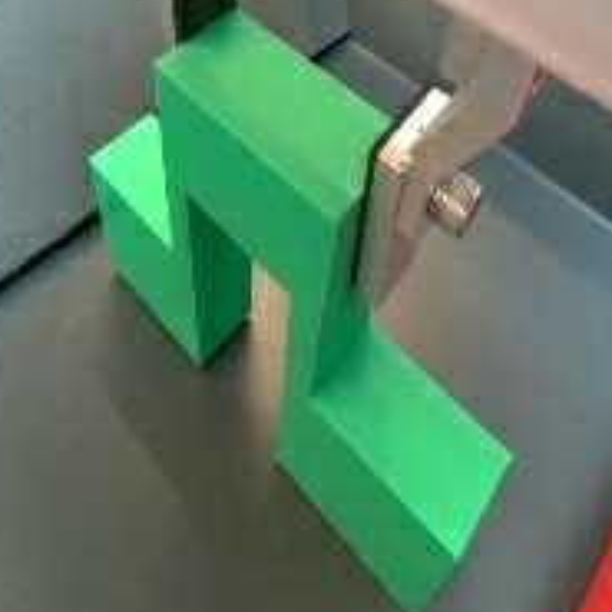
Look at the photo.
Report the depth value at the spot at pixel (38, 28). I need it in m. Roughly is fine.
0.22 m
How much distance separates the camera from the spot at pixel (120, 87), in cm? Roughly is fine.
24 cm
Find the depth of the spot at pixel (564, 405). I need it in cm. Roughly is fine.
21 cm
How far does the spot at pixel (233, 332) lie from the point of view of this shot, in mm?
215 mm
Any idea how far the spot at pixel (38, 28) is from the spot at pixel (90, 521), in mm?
165 mm
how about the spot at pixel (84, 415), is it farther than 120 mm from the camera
yes
